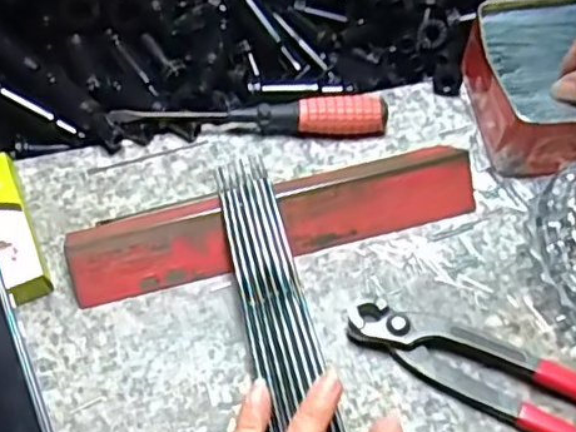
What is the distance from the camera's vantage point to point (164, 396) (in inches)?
14.23

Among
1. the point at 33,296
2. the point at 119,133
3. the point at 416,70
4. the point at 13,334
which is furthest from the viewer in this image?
the point at 416,70

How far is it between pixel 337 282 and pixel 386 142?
106mm

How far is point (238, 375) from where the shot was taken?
36.8cm

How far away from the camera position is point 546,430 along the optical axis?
0.35 meters

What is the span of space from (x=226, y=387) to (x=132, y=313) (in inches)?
2.65

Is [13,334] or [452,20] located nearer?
[13,334]

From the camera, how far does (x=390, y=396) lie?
36.4 cm

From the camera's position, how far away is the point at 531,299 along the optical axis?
1.303 feet

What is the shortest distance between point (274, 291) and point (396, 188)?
0.309 feet

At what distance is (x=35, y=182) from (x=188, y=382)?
165 millimetres

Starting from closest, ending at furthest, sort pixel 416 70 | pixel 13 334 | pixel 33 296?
pixel 13 334
pixel 33 296
pixel 416 70

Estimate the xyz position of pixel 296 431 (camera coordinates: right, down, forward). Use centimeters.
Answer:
(0.4, 10.0, 33.0)

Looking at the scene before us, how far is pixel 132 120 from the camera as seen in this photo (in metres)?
0.44

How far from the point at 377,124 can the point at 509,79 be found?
0.08m

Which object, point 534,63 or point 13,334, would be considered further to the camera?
point 534,63

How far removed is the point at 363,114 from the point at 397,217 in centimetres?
7.1

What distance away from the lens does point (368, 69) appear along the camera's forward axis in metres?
0.50

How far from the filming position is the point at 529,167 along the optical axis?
1.435ft

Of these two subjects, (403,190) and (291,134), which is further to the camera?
(291,134)

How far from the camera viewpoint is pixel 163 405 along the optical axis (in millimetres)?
359

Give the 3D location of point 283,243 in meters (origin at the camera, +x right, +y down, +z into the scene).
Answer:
(-0.002, 0.015, 0.383)

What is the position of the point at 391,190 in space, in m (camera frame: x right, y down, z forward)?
(0.058, -0.014, 0.412)
